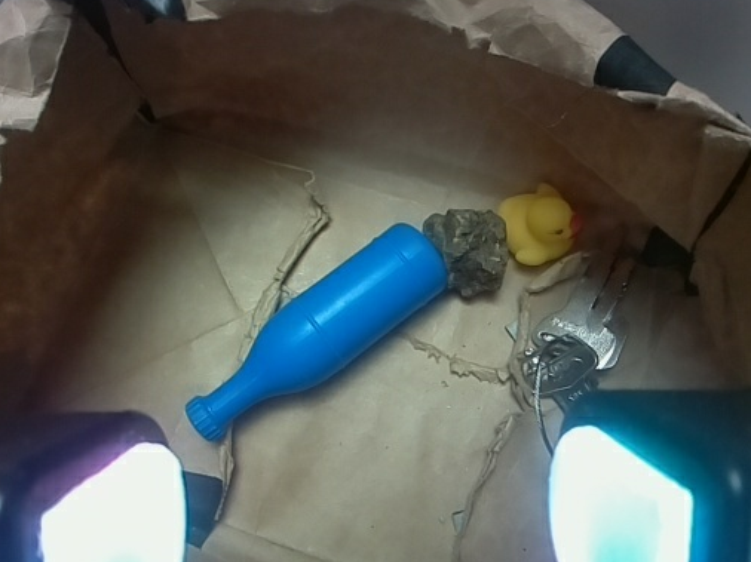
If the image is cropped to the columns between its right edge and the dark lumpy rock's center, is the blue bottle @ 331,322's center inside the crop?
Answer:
no
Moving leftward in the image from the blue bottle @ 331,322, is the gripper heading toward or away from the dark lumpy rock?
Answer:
away from
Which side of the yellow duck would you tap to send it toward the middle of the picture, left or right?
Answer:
right
